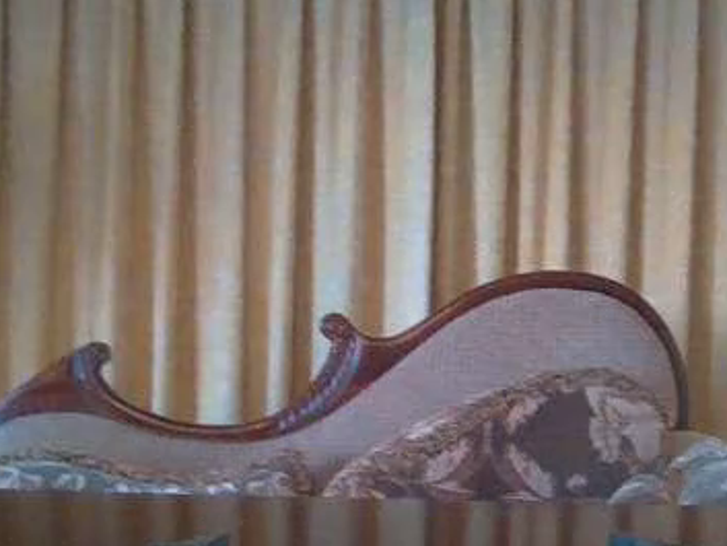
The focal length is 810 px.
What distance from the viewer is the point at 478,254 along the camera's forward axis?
7.872ft

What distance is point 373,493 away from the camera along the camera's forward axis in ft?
4.97

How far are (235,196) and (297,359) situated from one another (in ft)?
1.67

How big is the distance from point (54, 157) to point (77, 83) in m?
0.23

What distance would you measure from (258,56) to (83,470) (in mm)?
1341

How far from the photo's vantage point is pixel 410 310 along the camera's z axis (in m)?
2.31

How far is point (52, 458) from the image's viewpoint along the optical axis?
1.62 metres

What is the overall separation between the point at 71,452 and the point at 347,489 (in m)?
0.60

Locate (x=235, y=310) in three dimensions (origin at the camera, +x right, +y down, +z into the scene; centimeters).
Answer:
(-37.3, 11.2, 237.2)

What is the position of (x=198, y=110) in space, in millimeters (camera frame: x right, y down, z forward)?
(-479, -469, 2419)

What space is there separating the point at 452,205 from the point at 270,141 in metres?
0.56

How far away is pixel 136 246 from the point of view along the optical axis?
2393 mm

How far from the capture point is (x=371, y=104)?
7.906 ft

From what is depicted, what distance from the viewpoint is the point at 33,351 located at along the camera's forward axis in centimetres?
238.2

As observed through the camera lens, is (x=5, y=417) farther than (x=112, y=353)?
No

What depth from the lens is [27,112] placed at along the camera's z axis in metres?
2.43

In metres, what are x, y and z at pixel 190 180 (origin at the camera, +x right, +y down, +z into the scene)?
(-0.503, -0.266, 2.404)

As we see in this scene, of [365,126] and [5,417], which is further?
[365,126]

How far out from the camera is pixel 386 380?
1.82 meters

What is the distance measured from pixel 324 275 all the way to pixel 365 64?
2.041 feet

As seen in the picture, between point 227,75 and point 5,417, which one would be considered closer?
point 5,417
